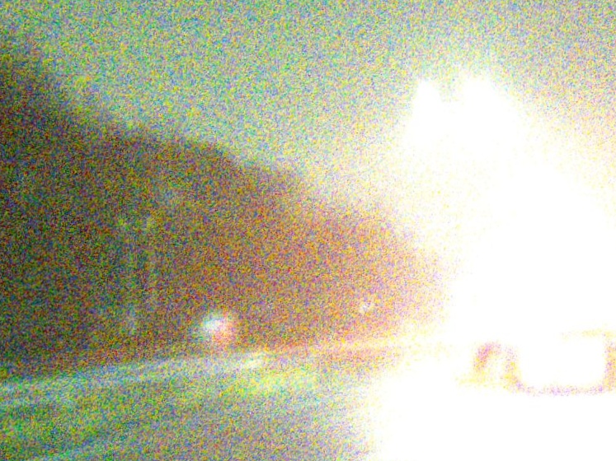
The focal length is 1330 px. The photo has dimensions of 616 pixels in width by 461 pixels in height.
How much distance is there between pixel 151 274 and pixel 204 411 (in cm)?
3110

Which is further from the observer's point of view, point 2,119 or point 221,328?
point 221,328

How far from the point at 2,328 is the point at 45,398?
31.0m

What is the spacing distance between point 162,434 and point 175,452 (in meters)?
2.60

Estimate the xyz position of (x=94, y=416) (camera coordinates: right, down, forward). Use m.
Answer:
(-3.10, 2.62, 20.00)

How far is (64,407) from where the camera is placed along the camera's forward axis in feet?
63.9

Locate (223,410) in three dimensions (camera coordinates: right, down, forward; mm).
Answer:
(-1525, 3113, 24388)

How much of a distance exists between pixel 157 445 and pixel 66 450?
1.16 m

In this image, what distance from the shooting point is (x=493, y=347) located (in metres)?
8.24

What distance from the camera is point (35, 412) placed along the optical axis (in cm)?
1842

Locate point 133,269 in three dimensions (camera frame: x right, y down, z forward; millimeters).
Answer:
(-6865, 1516, 54258)

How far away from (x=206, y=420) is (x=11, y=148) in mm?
26500

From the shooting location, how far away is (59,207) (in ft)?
160

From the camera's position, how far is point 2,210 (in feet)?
149

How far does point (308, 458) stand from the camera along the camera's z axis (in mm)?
14937

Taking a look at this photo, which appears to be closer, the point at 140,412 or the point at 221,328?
the point at 140,412

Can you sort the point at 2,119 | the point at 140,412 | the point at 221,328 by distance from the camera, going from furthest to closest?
the point at 221,328
the point at 2,119
the point at 140,412

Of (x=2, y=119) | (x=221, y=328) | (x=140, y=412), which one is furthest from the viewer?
(x=221, y=328)

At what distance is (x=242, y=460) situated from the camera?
1527cm

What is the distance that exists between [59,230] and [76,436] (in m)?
30.7

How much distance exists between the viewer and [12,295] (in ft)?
162

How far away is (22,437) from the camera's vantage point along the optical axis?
17.7 metres
